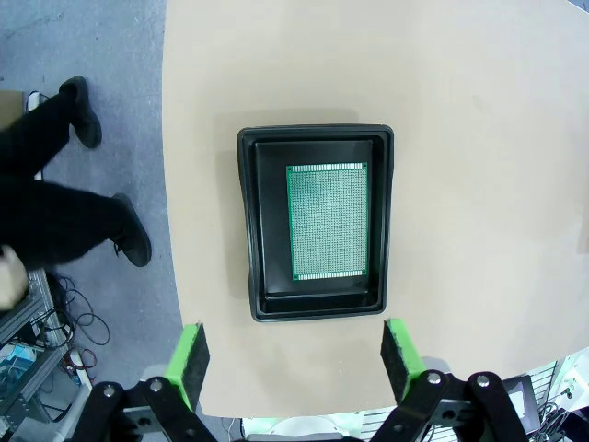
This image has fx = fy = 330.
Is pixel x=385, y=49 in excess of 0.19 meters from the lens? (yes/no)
Yes.
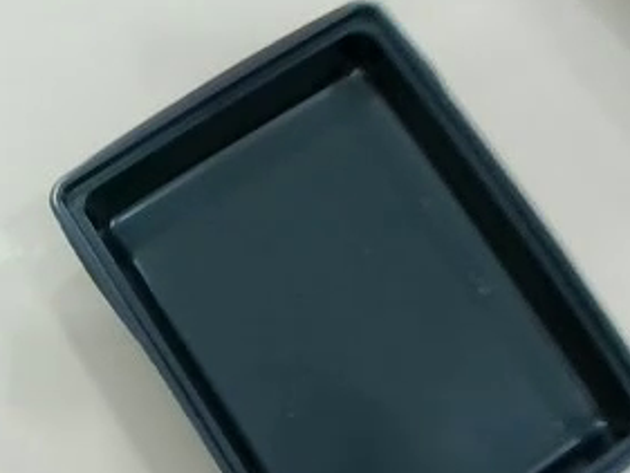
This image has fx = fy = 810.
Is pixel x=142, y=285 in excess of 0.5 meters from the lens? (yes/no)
No.
